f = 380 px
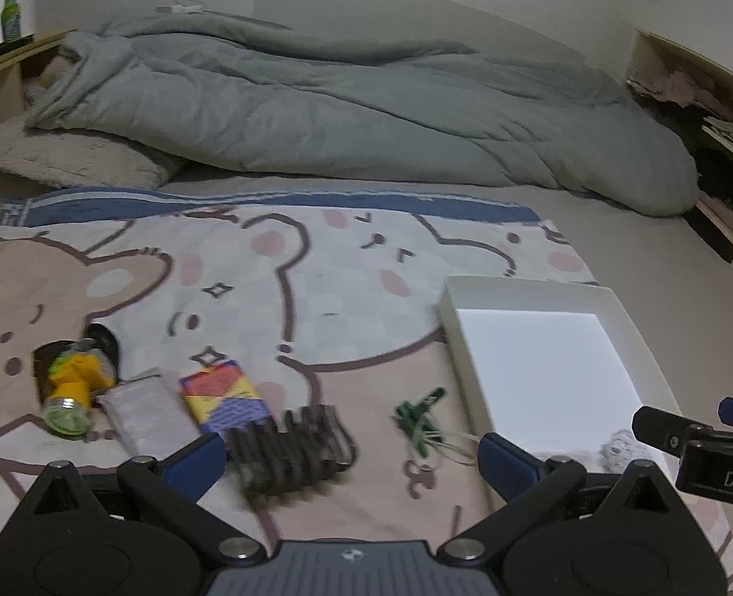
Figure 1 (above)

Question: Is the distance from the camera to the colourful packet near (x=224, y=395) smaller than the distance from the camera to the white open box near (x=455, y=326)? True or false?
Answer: True.

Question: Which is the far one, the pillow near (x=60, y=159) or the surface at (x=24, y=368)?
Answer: pillow near (x=60, y=159)

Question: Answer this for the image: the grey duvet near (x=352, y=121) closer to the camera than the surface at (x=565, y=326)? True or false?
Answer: False.

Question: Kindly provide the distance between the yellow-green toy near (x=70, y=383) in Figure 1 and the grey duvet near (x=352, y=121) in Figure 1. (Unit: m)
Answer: 0.630

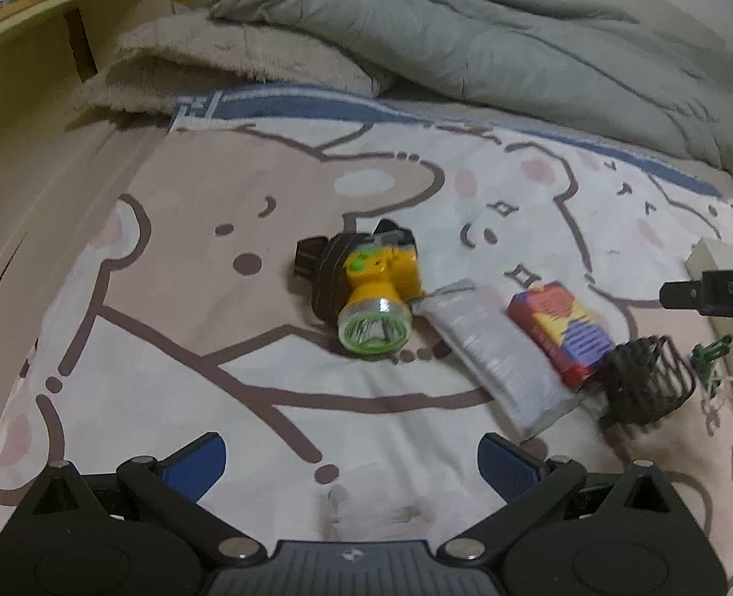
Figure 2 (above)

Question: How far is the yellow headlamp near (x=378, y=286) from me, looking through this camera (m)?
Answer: 0.267

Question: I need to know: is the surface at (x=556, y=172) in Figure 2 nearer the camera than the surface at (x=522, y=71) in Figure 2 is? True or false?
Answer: True.

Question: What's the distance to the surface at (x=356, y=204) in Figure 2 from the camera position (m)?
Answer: 0.388

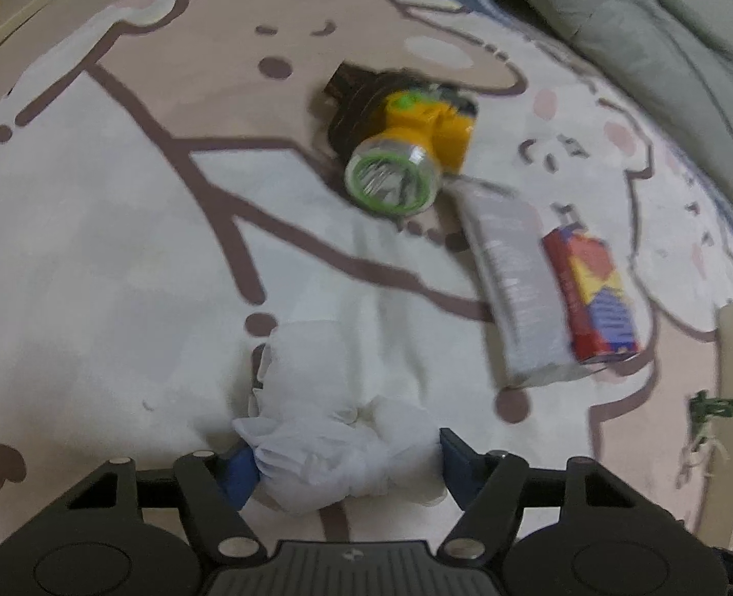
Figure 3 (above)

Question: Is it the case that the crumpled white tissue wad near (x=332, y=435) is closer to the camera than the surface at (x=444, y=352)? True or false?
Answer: True.

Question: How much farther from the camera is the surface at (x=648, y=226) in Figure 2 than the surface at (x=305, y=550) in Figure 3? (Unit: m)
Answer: 0.345

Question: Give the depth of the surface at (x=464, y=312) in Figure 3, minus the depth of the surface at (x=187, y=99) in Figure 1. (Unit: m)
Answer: -0.351

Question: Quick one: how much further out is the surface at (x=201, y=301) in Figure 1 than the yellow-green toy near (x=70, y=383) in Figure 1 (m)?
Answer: 0.148

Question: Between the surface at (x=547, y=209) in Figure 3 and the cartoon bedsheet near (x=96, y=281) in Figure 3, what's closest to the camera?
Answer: cartoon bedsheet near (x=96, y=281) in Figure 3

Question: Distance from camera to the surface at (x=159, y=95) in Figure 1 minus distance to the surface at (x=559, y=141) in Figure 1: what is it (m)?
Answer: -0.269

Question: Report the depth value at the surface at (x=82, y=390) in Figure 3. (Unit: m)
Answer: 0.130

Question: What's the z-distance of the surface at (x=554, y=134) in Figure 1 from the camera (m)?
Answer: 0.790

